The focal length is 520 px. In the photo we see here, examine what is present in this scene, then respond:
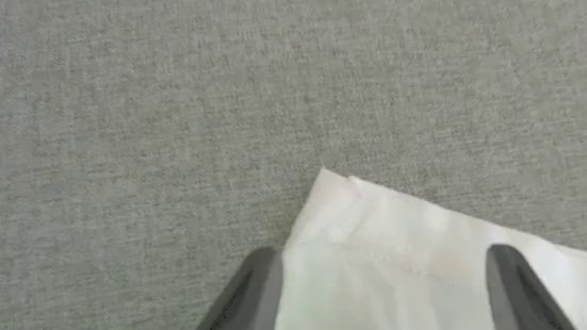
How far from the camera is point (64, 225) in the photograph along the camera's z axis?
12.9 centimetres

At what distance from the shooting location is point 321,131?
0.13 meters

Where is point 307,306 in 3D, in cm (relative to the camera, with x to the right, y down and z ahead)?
(0.3, 3.3, 12.2)

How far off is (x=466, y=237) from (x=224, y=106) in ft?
0.22

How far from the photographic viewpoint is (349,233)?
0.402ft

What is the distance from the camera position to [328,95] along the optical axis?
132 millimetres

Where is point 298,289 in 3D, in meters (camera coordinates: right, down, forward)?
(0.001, 0.029, 0.122)

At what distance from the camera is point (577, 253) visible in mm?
116

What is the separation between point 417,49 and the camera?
13.4 cm

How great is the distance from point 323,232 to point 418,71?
0.156ft

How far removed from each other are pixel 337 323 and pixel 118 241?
2.15 inches

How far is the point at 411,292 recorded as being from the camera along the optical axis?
4.71 inches

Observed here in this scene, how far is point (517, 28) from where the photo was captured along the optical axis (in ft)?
0.44

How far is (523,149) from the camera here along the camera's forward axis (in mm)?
124

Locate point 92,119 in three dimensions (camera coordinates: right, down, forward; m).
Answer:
(-0.048, -0.011, 0.135)

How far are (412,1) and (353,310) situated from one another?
0.265ft

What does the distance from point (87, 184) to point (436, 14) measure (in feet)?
0.32
